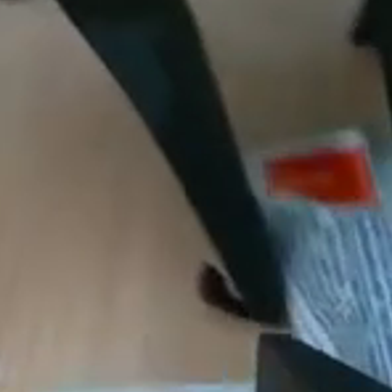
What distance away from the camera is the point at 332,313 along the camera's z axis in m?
0.14

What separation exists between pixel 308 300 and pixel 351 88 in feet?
0.15

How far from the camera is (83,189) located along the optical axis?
0.16 meters

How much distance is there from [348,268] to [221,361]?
0.083ft

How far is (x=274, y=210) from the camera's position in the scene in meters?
0.15

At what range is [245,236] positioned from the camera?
0.456 ft

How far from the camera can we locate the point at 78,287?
0.15m

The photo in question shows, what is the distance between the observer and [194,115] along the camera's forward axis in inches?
5.21

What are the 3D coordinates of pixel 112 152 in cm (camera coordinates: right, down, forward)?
(-1.7, -0.8, 16.7)

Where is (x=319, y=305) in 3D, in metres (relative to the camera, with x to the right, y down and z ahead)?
(0.019, 0.018, 0.144)

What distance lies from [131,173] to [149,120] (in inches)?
1.28

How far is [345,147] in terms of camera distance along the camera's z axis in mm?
159

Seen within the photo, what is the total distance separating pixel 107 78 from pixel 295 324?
0.06m

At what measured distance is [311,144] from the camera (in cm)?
16.2

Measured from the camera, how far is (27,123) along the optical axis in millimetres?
172

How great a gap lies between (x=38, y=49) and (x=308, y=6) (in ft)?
0.18

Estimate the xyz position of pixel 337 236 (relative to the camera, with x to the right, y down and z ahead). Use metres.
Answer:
(0.022, 0.007, 0.149)
